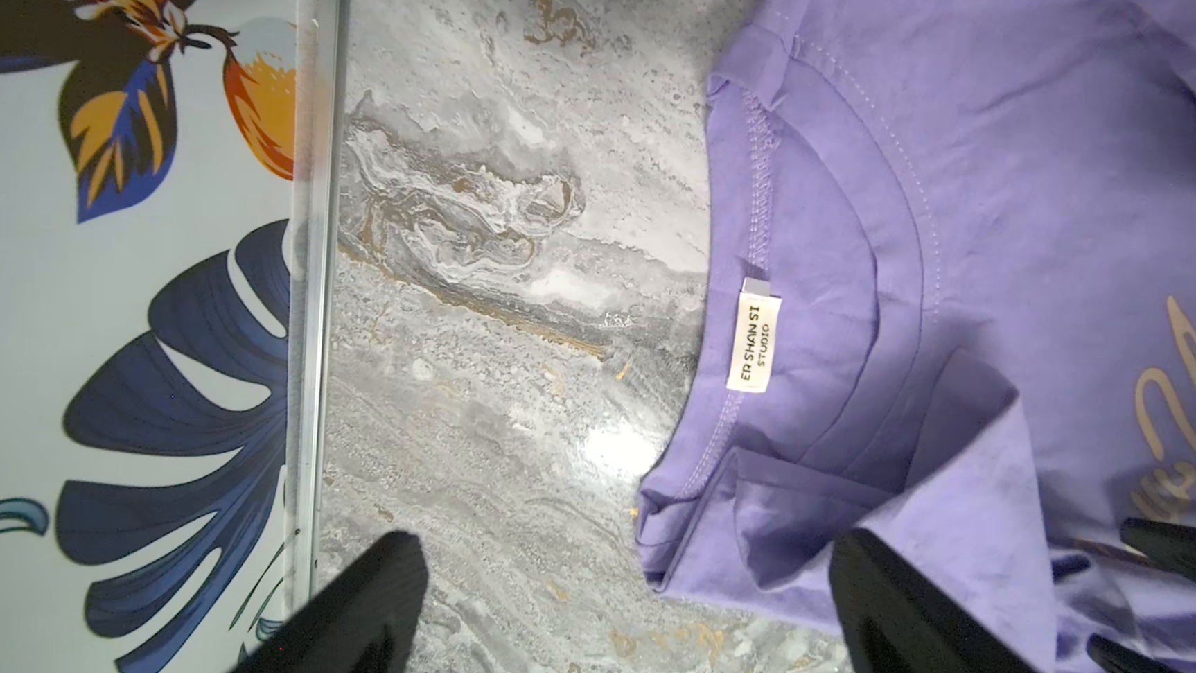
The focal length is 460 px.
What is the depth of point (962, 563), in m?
0.197
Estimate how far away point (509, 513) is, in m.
0.233
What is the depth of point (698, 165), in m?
0.184
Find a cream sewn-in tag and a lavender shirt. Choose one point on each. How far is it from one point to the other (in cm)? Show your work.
Cream sewn-in tag: at (759, 306), depth ~ 19.2 cm
Lavender shirt: at (1005, 126), depth ~ 16.6 cm
Offset in the image plane ~ 10.0 cm
Depth offset = 19.2 - 16.6 = 2.6 cm
Distance = sqrt(offset in the image plane**2 + depth offset**2) = sqrt(10.0**2 + 2.6**2) = 10.3 cm
